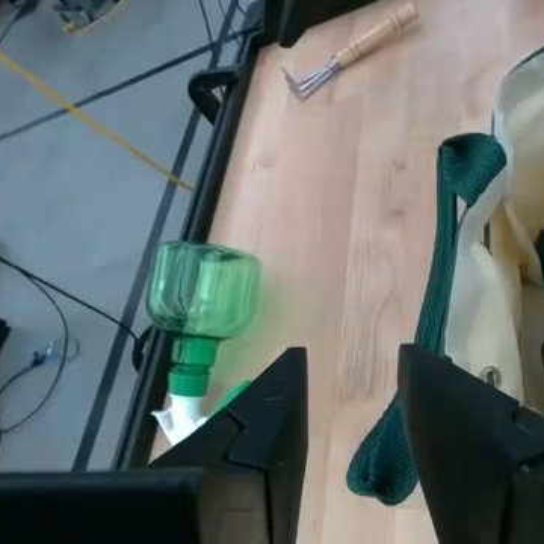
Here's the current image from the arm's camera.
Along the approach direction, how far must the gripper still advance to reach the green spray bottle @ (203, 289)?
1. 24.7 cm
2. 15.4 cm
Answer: 1
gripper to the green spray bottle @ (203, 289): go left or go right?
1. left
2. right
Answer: 1
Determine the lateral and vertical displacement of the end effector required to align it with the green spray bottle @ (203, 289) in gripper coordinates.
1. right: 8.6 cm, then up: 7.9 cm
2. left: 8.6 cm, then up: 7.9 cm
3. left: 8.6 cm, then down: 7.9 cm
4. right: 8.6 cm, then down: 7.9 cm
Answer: 3
